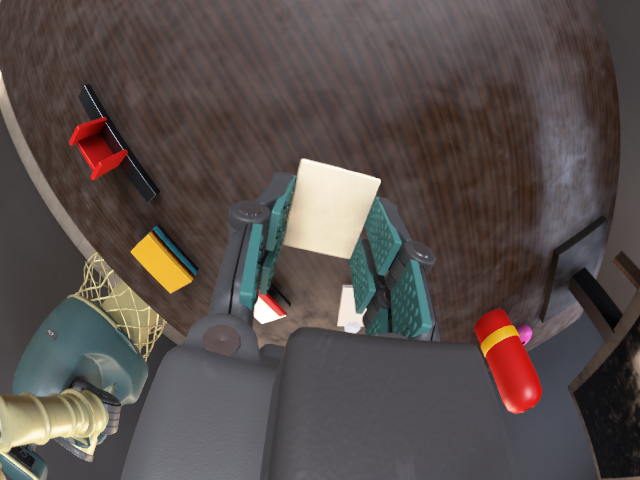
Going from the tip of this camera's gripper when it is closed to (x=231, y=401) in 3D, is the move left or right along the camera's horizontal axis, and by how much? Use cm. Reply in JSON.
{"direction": "left", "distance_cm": 1.8}

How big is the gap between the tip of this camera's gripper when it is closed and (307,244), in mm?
24

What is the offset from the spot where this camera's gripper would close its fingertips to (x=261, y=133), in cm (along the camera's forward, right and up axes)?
(17.2, -8.2, 14.4)

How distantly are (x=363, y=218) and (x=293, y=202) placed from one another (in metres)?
0.042

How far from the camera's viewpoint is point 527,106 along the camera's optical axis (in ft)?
0.829

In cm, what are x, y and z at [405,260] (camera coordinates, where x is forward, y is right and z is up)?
(9.8, 3.5, -0.8)

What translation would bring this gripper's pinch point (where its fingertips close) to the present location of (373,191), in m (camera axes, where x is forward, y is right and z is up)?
(-0.001, 0.027, 0.026)

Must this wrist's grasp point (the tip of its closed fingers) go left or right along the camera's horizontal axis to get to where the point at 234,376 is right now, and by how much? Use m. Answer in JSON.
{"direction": "left", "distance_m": 0.019}

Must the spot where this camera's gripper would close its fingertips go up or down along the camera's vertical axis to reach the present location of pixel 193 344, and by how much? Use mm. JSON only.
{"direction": "down", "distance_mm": 22}

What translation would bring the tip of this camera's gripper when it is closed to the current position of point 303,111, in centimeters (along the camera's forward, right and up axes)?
(15.6, -2.4, 16.6)

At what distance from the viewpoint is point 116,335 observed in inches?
24.17

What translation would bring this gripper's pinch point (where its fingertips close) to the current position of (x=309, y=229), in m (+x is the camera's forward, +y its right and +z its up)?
(0.015, -0.009, 0.005)

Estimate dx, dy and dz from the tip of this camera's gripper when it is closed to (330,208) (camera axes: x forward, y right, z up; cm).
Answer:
(0.6, 0.3, 1.7)

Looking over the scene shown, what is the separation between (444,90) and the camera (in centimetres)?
26.3

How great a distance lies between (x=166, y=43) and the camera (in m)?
0.223

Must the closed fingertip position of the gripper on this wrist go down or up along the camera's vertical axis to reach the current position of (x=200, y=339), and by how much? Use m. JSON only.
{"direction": "down", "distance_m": 0.022}

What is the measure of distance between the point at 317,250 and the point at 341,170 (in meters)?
0.055

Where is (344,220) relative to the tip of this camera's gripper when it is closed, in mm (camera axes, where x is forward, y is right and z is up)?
(10, 12, 11)

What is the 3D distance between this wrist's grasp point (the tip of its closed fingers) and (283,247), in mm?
283

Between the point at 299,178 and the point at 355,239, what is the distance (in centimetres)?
5.2
